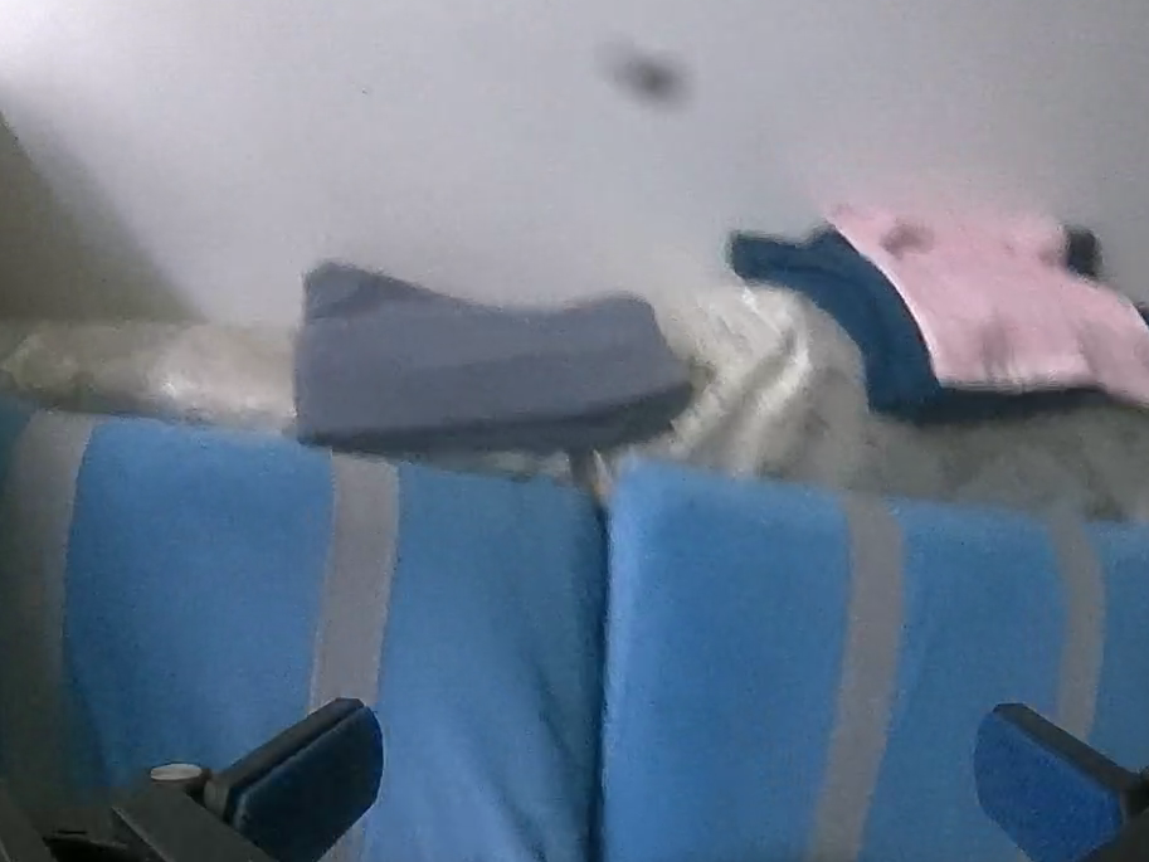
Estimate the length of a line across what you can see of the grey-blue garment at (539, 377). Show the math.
Real size ≈ 29.3 cm
Edges: (296, 351), (689, 394)
Size in pixels = √((689 − 296)² + (394 − 351)²) = 395 px
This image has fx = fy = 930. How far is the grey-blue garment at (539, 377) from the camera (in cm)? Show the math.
Distance = focal length × real size ÷ size in pixels = 930 × 29.3 ÷ 395 = 69.0 cm
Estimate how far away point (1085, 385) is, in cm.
73.3
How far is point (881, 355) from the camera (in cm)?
69.3
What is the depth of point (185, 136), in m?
0.653
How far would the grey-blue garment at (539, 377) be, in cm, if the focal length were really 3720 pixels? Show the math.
Distance = focal length × real size ÷ size in pixels = 3720 × 29.3 ÷ 395 = 275.9 cm
